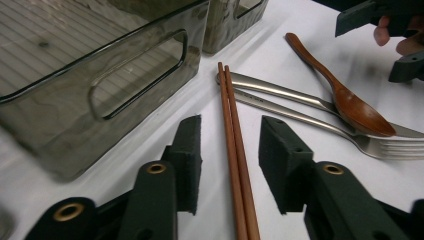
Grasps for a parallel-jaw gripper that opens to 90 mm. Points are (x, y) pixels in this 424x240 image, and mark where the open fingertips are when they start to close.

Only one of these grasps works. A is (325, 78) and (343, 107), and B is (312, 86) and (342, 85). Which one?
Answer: B

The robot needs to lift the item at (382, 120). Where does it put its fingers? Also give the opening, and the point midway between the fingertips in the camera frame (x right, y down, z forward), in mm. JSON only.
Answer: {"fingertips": [[305, 79], [338, 77]], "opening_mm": 50, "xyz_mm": [128, -49, 250]}

